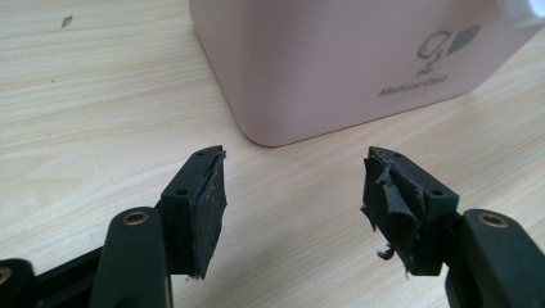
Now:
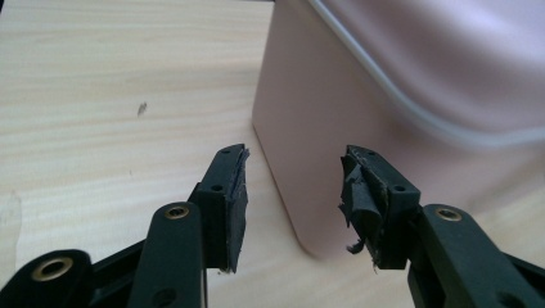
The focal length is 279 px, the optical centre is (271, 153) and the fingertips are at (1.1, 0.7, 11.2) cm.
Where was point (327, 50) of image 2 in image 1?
out of view
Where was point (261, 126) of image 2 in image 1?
[206, 34]
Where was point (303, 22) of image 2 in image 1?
out of view
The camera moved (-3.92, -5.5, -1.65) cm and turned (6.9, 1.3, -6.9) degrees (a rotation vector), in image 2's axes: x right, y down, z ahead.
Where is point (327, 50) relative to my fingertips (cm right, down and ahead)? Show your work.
In image 1: out of view, so can't triangulate
Depth by eye: about 13.3 cm
Right of the camera = (x - centre x) * depth / focal length = (327 - 271) * 13.3 / 279 = 2.7 cm
Down from the camera = (y - centre y) * depth / focal length = (50 - 153) * 13.3 / 279 = -4.9 cm
From the fingertips = (right, down, depth) - fingertips = (2.7, -4.9, 13.3) - (1.1, 0.7, 11.2) = (1.6, -5.6, 2.1) cm
Between the fingers? no
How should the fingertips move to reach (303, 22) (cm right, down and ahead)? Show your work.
In image 1: out of view, so can't triangulate
Depth by eye: about 15.9 cm
Right of the camera = (x - centre x) * depth / focal length = (303 - 271) * 15.9 / 279 = 1.8 cm
Down from the camera = (y - centre y) * depth / focal length = (22 - 153) * 15.9 / 279 = -7.5 cm
From the fingertips = (right, down, depth) - fingertips = (1.8, -7.5, 15.9) - (1.1, 0.7, 11.2) = (0.7, -8.2, 4.7) cm
Between the fingers? no
